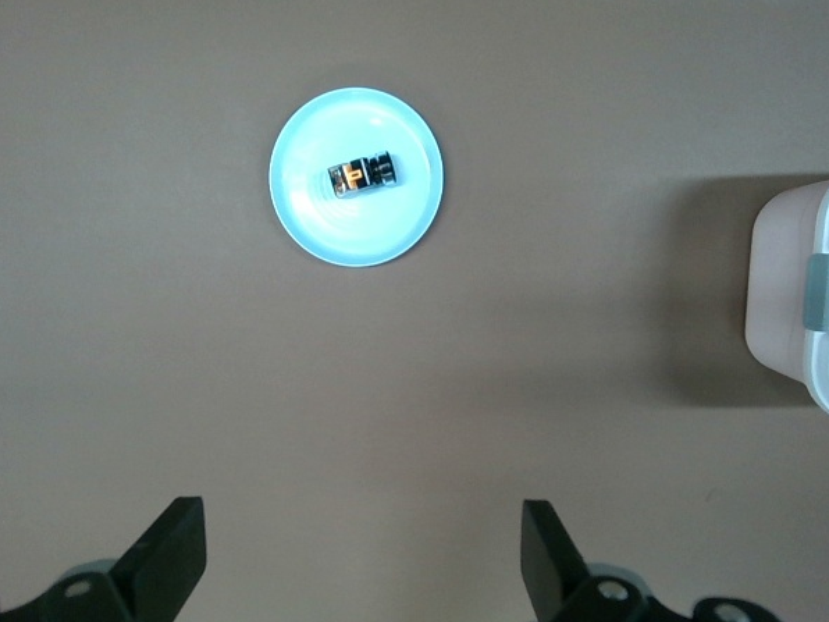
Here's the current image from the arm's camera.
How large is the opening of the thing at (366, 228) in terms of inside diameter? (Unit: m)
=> 0.170 m
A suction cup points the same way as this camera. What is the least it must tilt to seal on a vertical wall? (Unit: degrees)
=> 83 degrees
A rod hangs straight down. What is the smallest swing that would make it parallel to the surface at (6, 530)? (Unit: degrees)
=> 90 degrees
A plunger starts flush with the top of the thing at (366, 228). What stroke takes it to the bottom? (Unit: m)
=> 0.010 m
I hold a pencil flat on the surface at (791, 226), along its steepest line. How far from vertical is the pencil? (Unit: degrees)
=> 9 degrees
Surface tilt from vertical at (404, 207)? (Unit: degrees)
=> 85 degrees
